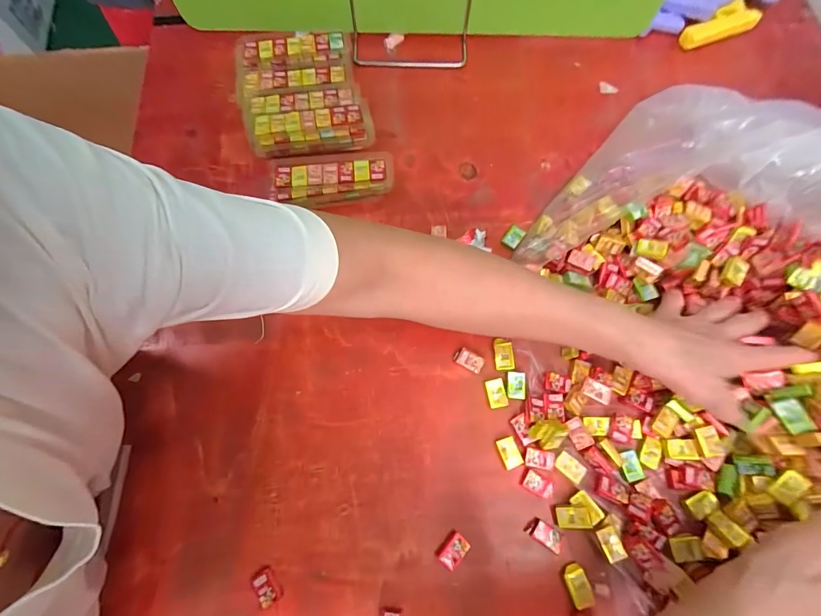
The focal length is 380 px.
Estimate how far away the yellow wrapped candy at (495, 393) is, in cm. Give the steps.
Endpoints: (492, 379), (500, 408)
Real span: about 2.9 cm
Apparent span = sqrt((500 - 492)^2 + (408 - 379)^2) = 30 px
Distance = focal length * real span / apparent span = 380 * 2.9 / 30 = 36.7 cm
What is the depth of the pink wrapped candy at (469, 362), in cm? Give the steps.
Endpoints: (455, 352), (482, 368)
Real span: about 3.1 cm
Apparent span = sqrt((482 - 455)^2 + (368 - 352)^2) = 31 px
Distance = focal length * real span / apparent span = 380 * 3.1 / 31 = 38.0 cm
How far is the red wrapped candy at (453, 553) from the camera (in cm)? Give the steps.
Endpoints: (463, 536), (443, 565)
Real span: about 3.0 cm
Apparent span = sqrt((463 - 443)^2 + (565 - 536)^2) = 35 px
Distance = focal length * real span / apparent span = 380 * 3.0 / 35 = 32.6 cm
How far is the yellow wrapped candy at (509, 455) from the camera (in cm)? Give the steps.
Endpoints: (503, 437), (516, 468)
Real span: about 3.0 cm
Apparent span = sqrt((516 - 503)^2 + (468 - 437)^2) = 34 px
Distance = focal length * real span / apparent span = 380 * 3.0 / 34 = 33.5 cm
